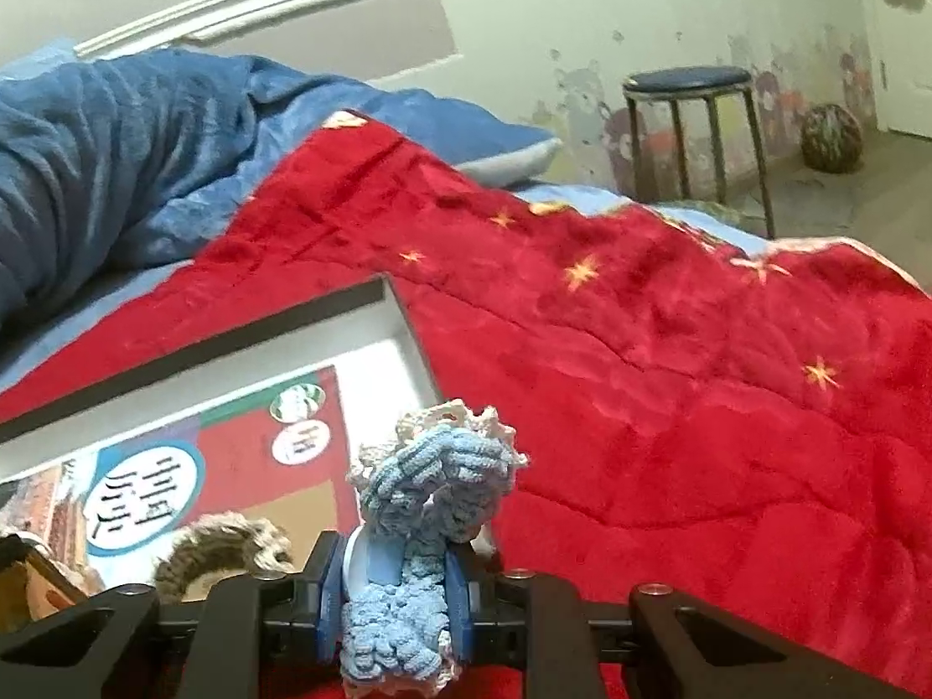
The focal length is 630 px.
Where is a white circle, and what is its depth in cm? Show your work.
Pixel: (302, 440)
Edge pixels: (271, 451), (329, 434)
Apparent span = sqrt((329 - 271)^2 + (451 - 434)^2) = 60 px
True span ≈ 3.1 cm
Distance = focal length * true span / apparent span = 630 * 3.1 / 60 = 32.5 cm
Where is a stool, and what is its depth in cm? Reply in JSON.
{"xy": [674, 85], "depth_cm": 109.3}
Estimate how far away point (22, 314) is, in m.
0.649
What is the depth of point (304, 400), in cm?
33.7
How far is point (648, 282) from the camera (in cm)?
34.1
